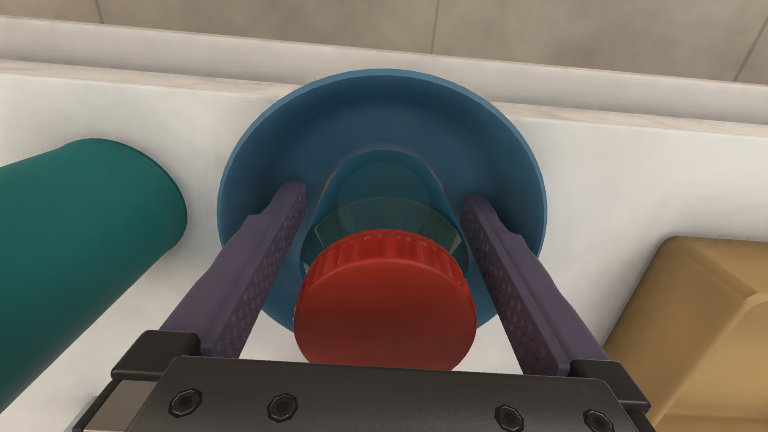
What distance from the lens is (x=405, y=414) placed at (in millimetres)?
53

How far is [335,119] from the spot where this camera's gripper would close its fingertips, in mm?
47

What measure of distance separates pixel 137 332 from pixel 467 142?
0.259 metres

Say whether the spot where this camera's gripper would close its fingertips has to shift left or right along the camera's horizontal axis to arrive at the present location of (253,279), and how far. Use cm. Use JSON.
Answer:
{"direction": "left", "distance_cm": 3.9}

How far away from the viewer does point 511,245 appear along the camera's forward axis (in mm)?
123

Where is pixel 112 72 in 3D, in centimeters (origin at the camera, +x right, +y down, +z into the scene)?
(-15.3, -8.1, 18.5)

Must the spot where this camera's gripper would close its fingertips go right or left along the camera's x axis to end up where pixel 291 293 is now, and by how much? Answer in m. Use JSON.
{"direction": "left", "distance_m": 0.049}

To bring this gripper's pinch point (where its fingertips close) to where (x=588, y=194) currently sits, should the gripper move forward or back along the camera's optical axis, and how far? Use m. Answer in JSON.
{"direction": "forward", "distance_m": 0.019}

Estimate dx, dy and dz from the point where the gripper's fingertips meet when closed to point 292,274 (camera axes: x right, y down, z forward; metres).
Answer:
(-0.050, 0.038, 0.009)

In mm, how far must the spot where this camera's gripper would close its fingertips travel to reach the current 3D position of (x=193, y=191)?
109

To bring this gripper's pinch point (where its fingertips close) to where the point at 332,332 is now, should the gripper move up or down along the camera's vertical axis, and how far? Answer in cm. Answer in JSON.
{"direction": "down", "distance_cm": 4.3}

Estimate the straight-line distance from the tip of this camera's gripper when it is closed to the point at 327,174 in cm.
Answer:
3.4

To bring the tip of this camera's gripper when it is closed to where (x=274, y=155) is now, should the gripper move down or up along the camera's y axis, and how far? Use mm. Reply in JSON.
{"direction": "up", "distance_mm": 21}

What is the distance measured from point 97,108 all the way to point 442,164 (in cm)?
17.5

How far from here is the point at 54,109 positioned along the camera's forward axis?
0.164 m

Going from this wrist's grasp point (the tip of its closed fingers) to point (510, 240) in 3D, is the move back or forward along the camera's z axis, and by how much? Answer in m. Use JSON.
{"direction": "back", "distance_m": 0.042}

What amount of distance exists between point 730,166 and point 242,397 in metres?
0.254

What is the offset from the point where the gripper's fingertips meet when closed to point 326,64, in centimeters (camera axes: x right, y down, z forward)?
(-3.5, -8.6, 3.2)

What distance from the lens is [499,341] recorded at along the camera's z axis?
0.243m

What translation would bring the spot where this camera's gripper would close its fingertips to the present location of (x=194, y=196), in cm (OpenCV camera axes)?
(-10.8, -0.5, 1.8)
